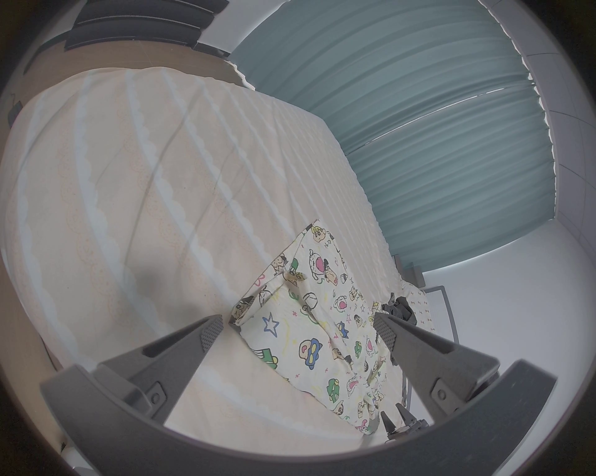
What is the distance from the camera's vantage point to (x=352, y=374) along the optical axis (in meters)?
0.27

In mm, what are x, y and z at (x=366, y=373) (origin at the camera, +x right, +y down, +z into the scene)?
(186, 365, 332)

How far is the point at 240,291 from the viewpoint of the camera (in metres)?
0.18

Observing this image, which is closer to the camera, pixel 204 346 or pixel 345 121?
pixel 204 346

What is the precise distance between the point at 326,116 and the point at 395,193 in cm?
94.9

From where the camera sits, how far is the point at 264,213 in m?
0.26

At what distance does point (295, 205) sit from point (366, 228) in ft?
2.00

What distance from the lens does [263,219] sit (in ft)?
0.82

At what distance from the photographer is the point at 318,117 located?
0.97 meters

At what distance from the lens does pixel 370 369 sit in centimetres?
35.1

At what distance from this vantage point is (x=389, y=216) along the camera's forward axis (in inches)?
58.61

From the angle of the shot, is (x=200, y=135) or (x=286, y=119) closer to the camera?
(x=200, y=135)

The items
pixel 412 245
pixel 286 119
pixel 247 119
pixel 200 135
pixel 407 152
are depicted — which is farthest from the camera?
pixel 412 245

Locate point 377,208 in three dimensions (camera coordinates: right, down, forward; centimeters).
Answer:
(80.7, -29.1, 149.4)

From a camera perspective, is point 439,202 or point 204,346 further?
point 439,202

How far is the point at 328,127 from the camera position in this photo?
4.103ft

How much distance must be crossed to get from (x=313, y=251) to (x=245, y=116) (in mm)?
336

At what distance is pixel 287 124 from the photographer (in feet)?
1.56

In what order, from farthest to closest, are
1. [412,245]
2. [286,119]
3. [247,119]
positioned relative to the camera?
[412,245]
[286,119]
[247,119]

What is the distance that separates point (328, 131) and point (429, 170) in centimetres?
96.6

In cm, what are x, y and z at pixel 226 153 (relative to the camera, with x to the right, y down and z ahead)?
(-11.3, -13.5, 22.7)

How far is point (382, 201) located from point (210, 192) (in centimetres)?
159.2

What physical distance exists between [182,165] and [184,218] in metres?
0.07
